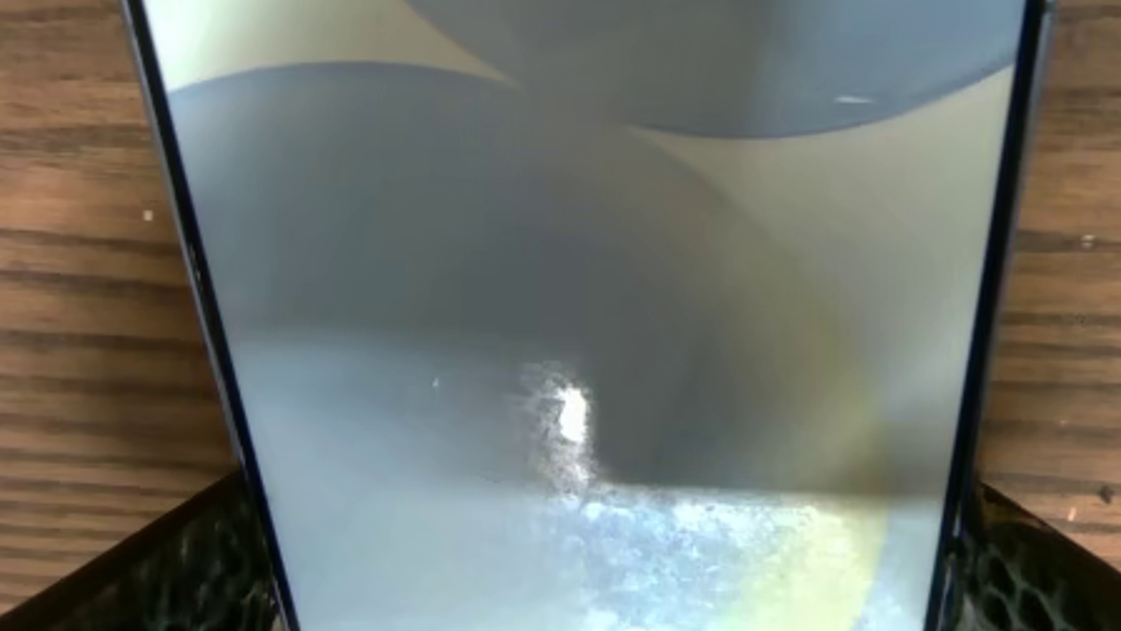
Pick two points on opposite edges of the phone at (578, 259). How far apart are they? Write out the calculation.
True span ≈ 7.7 cm
Edge pixels: (189, 263), (1005, 255)
Span in the image = √((1005 − 189)² + (263 − 255)²) = 816 px
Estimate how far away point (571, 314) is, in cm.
7.7
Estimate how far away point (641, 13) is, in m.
0.066
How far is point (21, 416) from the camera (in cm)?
9.1
